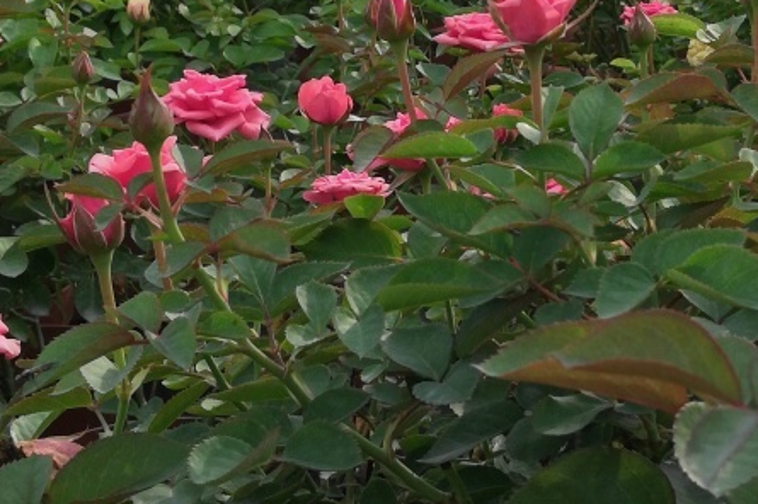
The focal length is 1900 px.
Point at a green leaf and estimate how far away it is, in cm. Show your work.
Location: (624, 360)
Endpoints: (498, 353), (731, 365)
Span in the image = sqrt((731 - 498)^2 + (365 - 353)^2) = 233 px
Physical span ≈ 6.4 cm
Depth = focal length * physical span / span in the image = 1900 * 6.4 / 233 = 52.2 cm
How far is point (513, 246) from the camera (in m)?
0.707
